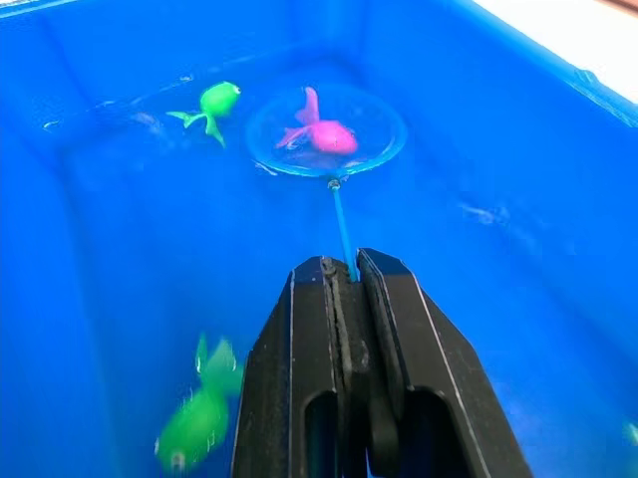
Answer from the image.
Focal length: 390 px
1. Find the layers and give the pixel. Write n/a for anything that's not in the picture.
n/a
2. Does the photo show a pink fish? Return a boolean.
True
